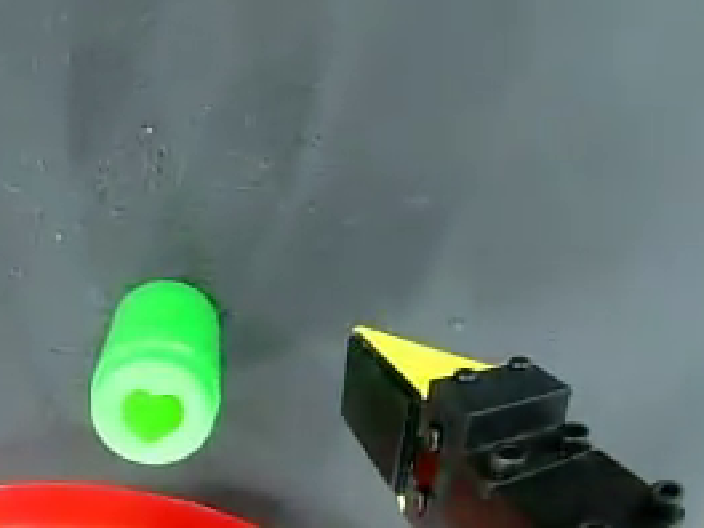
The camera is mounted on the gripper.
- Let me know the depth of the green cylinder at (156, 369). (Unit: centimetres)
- 9.2 centimetres.
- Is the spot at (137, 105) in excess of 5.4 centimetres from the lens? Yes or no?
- Yes.
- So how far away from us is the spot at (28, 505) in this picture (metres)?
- 0.131 metres.
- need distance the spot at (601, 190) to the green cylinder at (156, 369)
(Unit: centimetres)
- 14.5 centimetres.
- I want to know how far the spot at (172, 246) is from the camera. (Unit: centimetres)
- 13.8 centimetres.
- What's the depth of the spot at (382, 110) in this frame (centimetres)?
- 14.7 centimetres.
